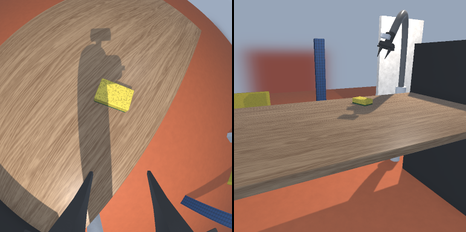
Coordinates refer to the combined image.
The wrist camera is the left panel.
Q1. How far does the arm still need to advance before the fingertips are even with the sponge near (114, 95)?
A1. 27.4 centimetres

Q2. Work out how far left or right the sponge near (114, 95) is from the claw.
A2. left: 1.4 centimetres

